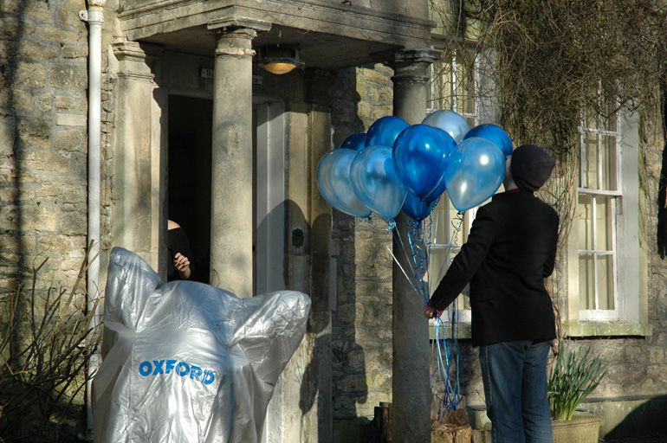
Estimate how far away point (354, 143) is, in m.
11.422
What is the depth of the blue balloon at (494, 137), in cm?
1035.2
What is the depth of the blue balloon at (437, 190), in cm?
1014.8
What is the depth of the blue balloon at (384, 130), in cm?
1089.1
